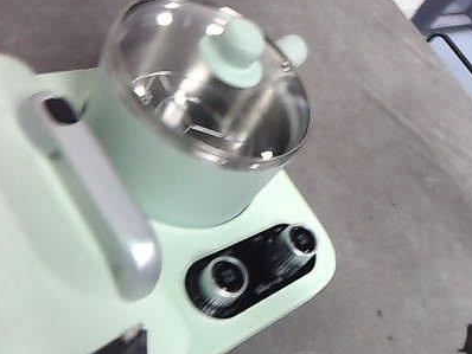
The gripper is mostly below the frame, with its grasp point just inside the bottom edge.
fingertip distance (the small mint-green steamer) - 0.305 m
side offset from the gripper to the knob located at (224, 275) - Left: 0.061 m
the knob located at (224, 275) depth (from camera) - 0.391 m
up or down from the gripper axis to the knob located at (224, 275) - Down
